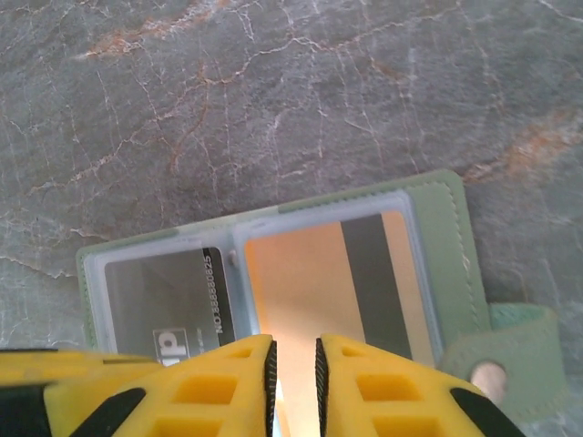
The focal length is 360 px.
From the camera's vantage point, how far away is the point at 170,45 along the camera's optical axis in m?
0.141

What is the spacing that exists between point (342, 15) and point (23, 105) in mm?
159

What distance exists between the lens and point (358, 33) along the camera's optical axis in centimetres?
11.6

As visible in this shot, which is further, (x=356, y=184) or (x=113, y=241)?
(x=113, y=241)

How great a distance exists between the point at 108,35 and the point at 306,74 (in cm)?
9.4

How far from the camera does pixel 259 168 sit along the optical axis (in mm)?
130

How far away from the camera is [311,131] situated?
0.123m

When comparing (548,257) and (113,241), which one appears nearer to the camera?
(548,257)

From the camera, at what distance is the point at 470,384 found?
2.57 inches

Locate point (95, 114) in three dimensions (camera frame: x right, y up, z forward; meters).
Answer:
(-0.089, 0.045, 0.157)

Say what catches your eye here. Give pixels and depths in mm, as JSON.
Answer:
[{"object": "open mint card holder", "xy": [448, 237], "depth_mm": 108}]

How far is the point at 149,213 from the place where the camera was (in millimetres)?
148

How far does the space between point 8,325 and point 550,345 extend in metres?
0.234

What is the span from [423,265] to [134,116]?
0.128 m

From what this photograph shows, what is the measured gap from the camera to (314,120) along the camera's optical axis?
0.122m

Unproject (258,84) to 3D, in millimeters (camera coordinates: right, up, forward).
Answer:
(-13, 48, 129)

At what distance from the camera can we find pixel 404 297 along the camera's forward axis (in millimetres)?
110

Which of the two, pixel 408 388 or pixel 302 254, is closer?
pixel 408 388
